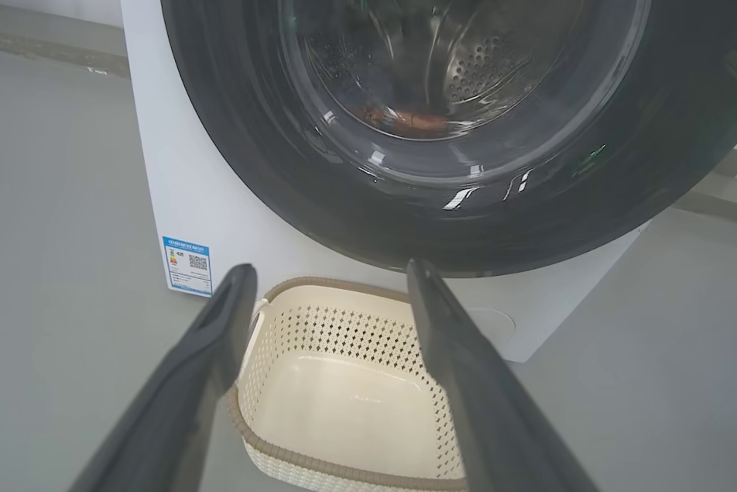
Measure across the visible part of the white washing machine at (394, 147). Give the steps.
Physical span ≈ 55.2 cm
Endpoints: (143, 147), (729, 147)
Span in the image = 729 − 143 = 586 px
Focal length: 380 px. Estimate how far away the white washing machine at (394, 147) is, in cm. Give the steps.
Distance from the camera = focal length × physical span / span in the image = 380 × 55.2 / 586 = 35.8 cm
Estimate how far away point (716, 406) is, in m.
0.585
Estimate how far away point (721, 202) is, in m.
1.110
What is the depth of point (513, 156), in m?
0.383
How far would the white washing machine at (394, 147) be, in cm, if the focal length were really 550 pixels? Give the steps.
Distance from the camera = focal length × physical span / span in the image = 550 × 55.2 / 586 = 51.8 cm
